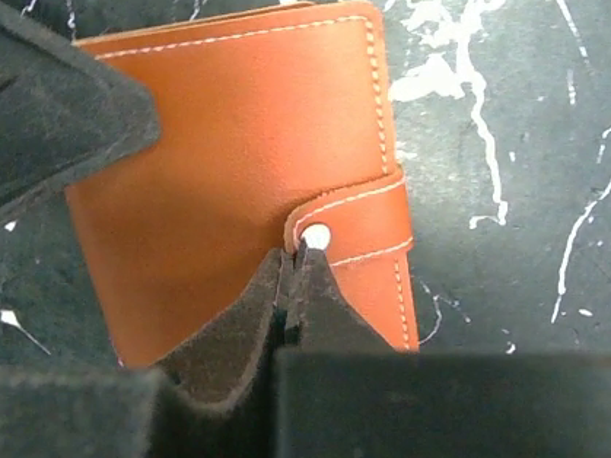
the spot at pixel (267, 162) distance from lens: 14.6 centimeters
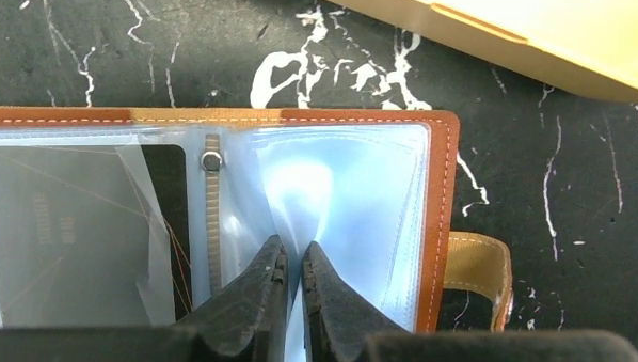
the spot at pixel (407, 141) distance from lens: 15.0 centimeters
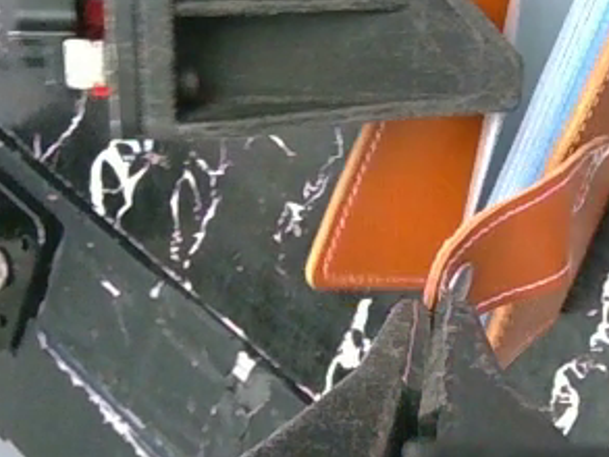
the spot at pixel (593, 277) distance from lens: 25.4 centimeters
